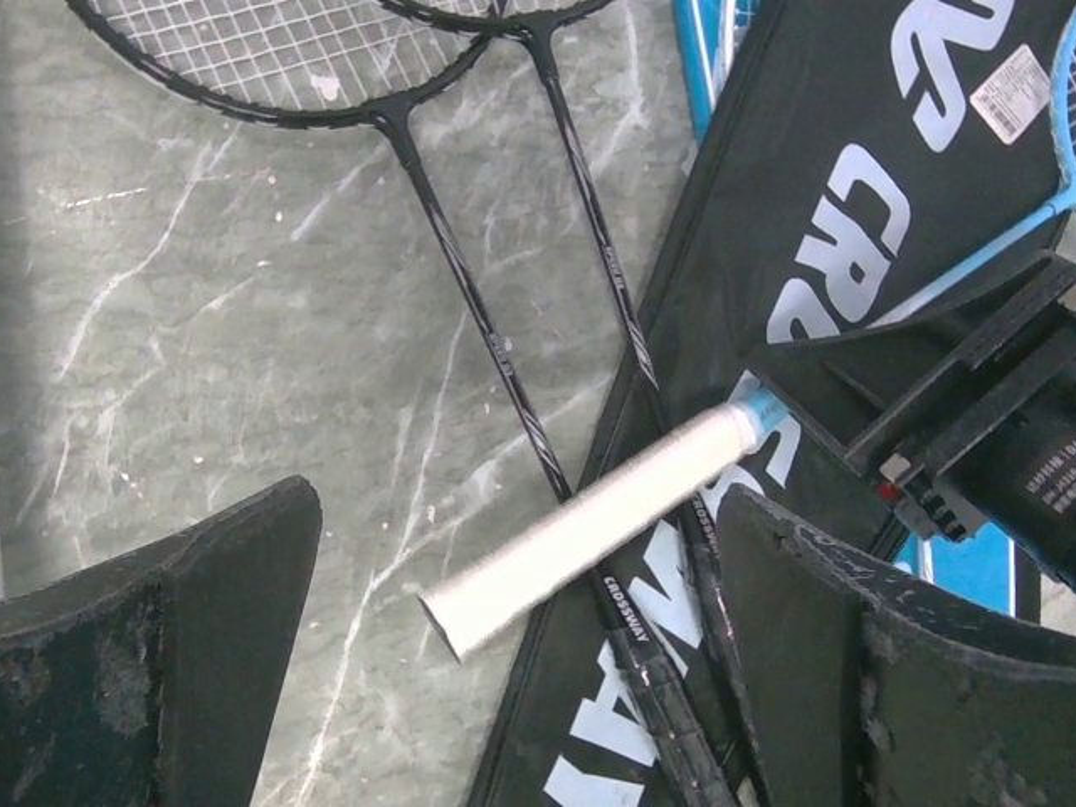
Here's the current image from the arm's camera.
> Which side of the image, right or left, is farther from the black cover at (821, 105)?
left
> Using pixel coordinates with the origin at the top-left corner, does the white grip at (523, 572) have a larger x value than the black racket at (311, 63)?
yes
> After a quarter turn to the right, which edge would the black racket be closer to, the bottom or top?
top
